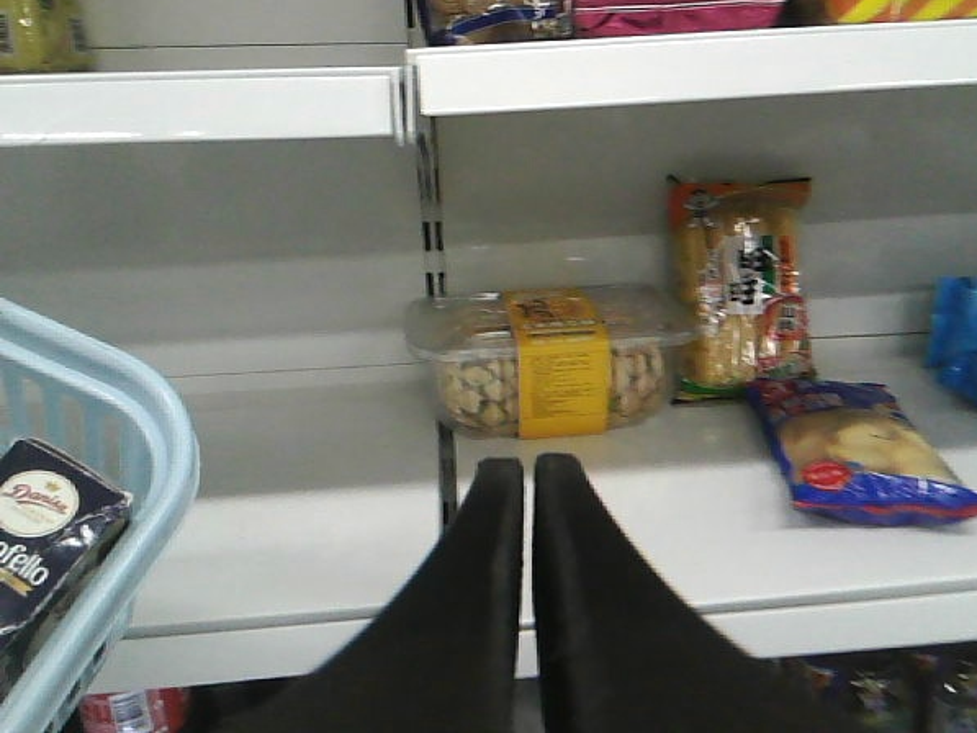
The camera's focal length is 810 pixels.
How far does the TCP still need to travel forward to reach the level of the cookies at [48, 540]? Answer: 10.8 centimeters
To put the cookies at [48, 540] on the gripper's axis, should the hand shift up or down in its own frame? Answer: down
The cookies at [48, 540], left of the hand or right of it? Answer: left
